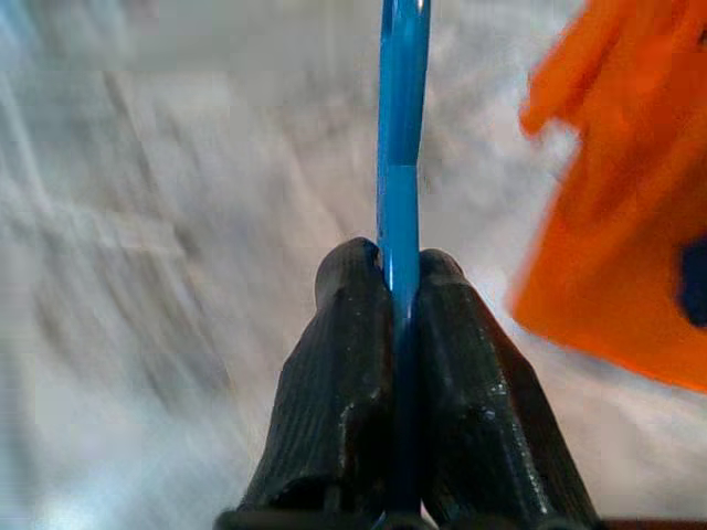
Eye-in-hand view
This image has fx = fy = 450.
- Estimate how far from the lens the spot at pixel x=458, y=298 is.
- 7.0 cm
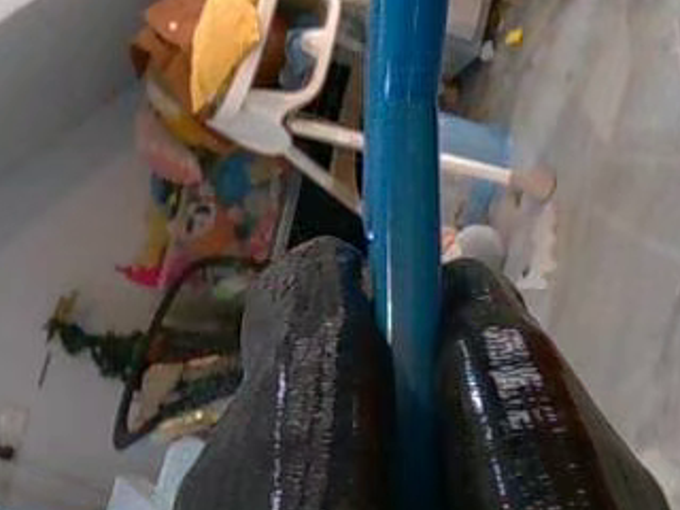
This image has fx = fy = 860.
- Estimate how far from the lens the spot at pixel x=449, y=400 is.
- 7.1 cm
